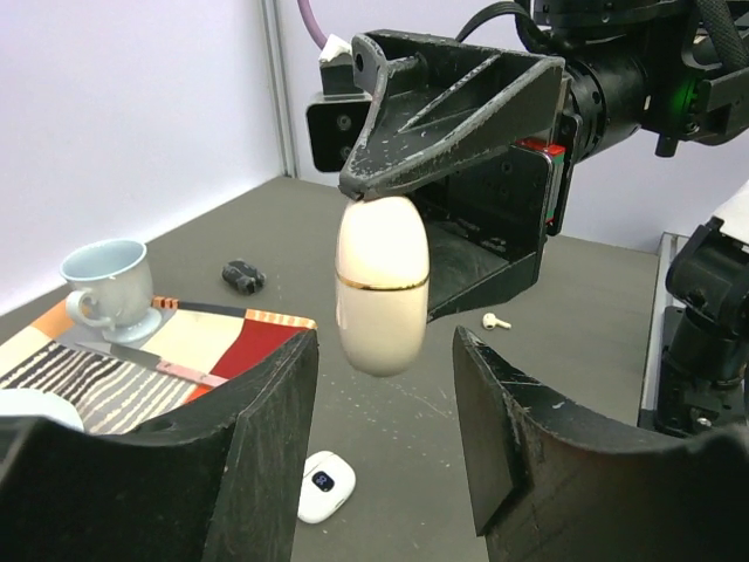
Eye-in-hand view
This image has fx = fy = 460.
How far from the camera would you say the charging case at 329,482 is? (Unit: meters)
around 0.346 meters
How far apart sideways are the gripper tips and the charging case at 329,482, and in what direction? (Unit: meters)
left 0.040 meters
Work out how far left or right the knife at 146,360 is from the claw. (Unit: meters)
left 0.254 meters
Along the gripper's axis, how far is the knife at 146,360 ahead of the jaws? (Unit: meters)
around 0.166 meters
